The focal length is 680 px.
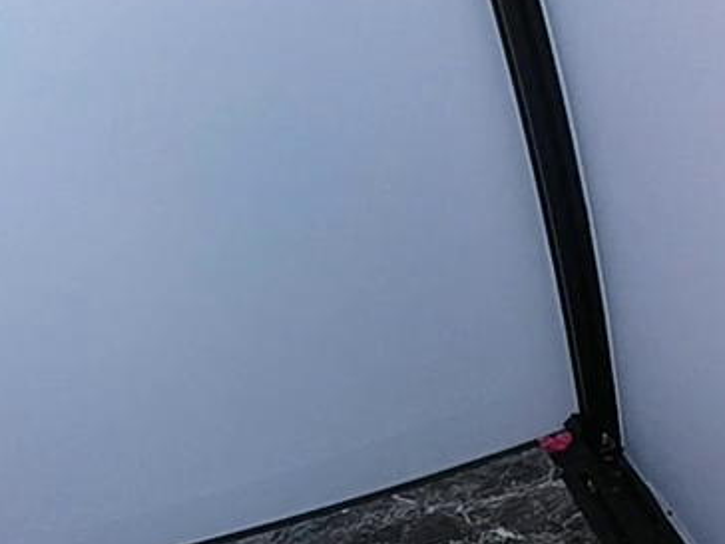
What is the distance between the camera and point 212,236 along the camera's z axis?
1.772 ft

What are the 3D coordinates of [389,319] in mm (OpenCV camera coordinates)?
(23, 40, 575)

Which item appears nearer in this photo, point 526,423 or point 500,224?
point 500,224

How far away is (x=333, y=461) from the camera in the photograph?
0.611m

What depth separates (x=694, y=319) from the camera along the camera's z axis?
0.393m

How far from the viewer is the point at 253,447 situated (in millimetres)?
601

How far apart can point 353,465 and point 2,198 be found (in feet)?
1.284

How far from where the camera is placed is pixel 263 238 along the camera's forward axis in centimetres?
54.5

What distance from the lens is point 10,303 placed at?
0.541m

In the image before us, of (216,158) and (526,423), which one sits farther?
(526,423)

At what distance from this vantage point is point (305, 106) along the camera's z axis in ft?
1.693

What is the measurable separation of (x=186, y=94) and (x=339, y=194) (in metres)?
0.144

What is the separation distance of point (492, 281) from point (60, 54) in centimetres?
40.1

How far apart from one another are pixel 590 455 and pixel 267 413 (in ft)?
0.972

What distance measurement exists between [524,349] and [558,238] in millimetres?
111

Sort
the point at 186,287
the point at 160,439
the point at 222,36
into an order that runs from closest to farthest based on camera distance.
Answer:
the point at 222,36 → the point at 186,287 → the point at 160,439

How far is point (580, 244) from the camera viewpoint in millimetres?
546

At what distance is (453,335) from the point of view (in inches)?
23.05

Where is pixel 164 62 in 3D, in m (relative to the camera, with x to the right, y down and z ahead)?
(-0.152, -0.162, 0.495)

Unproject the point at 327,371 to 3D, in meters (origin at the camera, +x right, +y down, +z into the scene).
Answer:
(-0.030, 0.086, 0.584)

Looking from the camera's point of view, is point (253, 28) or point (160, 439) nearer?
point (253, 28)

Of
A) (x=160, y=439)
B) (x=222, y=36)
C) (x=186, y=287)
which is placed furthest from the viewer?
(x=160, y=439)

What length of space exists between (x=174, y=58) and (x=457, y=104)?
0.729 ft
